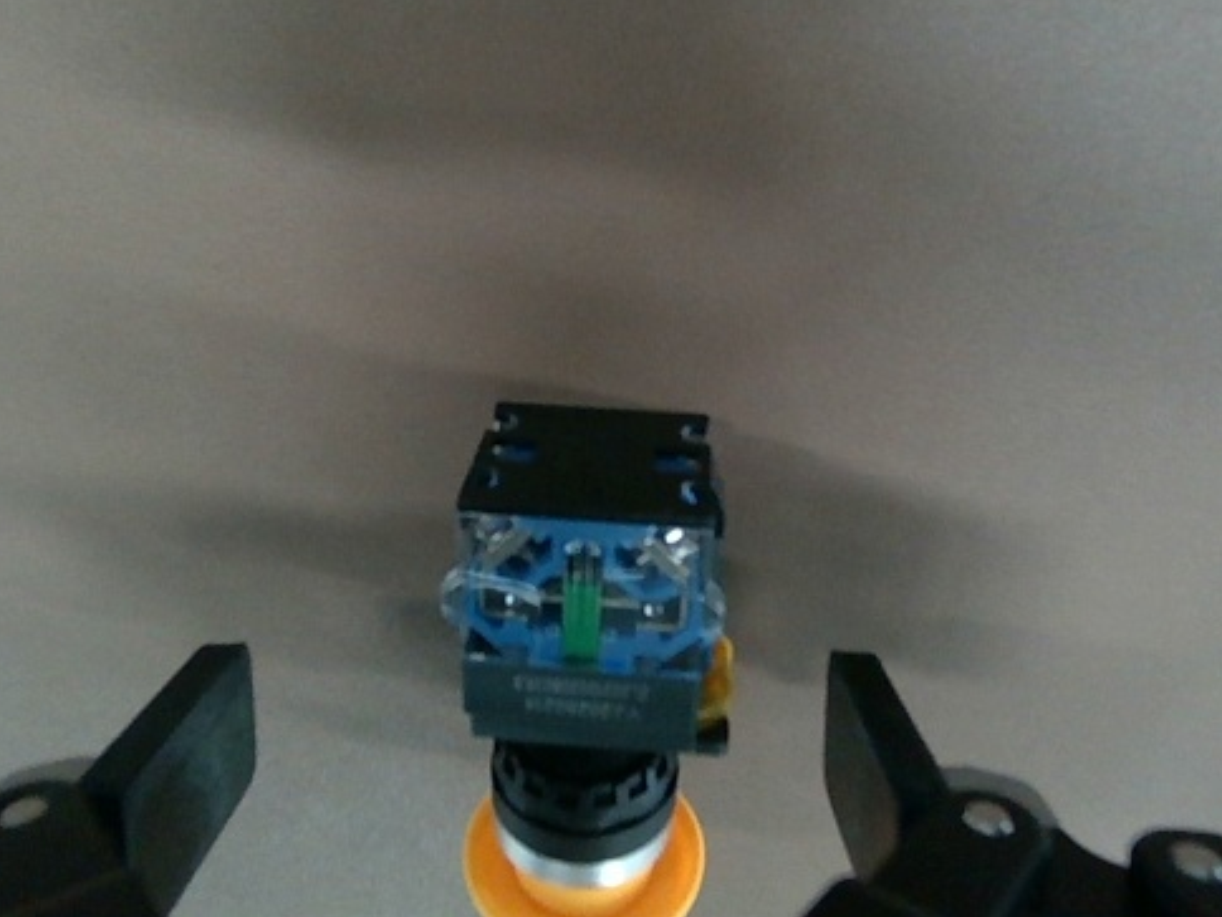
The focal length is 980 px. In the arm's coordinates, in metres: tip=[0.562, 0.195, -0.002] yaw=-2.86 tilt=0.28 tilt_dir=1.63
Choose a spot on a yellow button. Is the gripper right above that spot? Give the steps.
Yellow button: at (589, 680)
Where the gripper would land: (547, 672)
Offset right in the picture ≈ 0.010 m
Offset up in the picture ≈ 0.023 m
Picture right, in the arm's axes = (cos(yaw), sin(yaw)) = (cos(-2.86), sin(-2.86)) = (-0.961, -0.278)
Picture up, in the arm's axes = (-sin(yaw), cos(yaw)) = (0.278, -0.961)
Move = offset right × picture right + offset up × picture up = 0.010 × (-0.961, -0.278) + 0.023 × (0.278, -0.961) = (-0.003, -0.025) m
Goal = tip + move = (0.562, 0.195) + (-0.003, -0.025) = (0.559, 0.170) m
Distance to move = √((-0.003)² + (-0.025)²) = 0.025 m
Lined up (within 0.02 m)? 0.025 ≥ 0.02, so no
